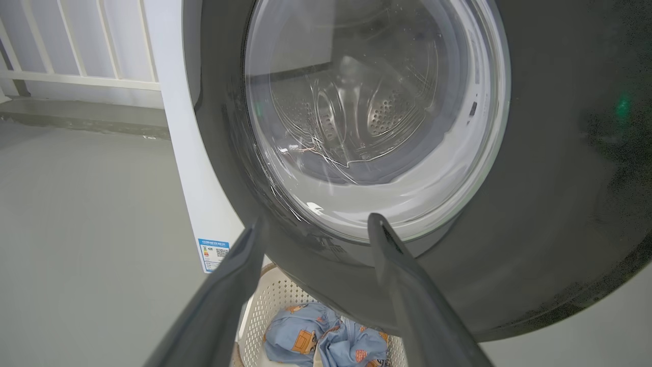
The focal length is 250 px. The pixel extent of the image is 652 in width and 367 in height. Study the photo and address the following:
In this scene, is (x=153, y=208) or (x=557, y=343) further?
(x=153, y=208)

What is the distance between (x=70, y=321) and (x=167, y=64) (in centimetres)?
53.4

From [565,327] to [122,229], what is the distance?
45.74 inches

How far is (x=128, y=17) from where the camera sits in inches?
39.94

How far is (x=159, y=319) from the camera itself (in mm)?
496

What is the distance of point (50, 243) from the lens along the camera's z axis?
61.6cm

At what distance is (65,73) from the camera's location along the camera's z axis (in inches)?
43.67

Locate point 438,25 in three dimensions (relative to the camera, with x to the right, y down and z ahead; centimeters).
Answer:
(15.2, -20.6, 32.7)

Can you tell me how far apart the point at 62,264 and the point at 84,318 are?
187 mm

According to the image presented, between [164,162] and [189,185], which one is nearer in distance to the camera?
[189,185]

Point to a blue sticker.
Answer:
(215, 254)

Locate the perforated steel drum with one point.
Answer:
(356, 107)

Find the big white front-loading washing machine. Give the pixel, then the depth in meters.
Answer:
(188,153), 0.416 meters

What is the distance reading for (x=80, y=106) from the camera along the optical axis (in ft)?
4.029

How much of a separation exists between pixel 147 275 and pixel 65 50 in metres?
1.197

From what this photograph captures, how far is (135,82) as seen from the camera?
1150 millimetres

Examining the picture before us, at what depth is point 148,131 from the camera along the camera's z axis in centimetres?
117.4

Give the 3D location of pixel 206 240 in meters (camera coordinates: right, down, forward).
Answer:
(-0.244, 0.125, 0.519)

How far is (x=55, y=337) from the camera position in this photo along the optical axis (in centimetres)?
43.8

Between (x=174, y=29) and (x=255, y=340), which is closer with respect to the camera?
(x=174, y=29)
